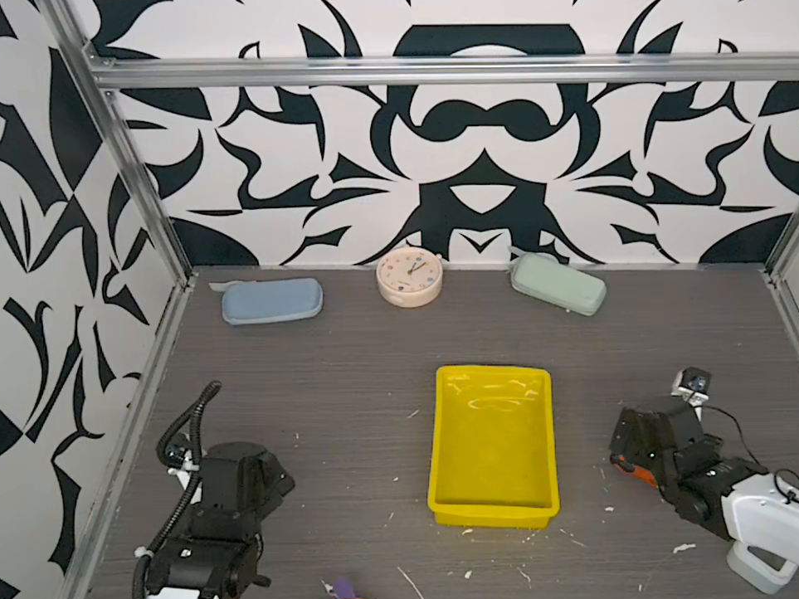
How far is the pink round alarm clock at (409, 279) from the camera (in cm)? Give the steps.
Real size ≈ 13.1 cm
Edge pixels: (374, 279), (444, 279)
Size in pixels = 444 - 374 = 70 px
Focal length ≈ 630 px
Depth = focal length × real size / size in pixels = 630 × 13.1 / 70 = 117.9 cm
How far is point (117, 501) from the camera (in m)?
0.957
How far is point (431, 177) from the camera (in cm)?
112.6
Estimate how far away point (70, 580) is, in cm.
90.5
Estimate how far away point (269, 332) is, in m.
1.151
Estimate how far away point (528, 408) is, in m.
1.027
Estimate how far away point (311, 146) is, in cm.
107.9
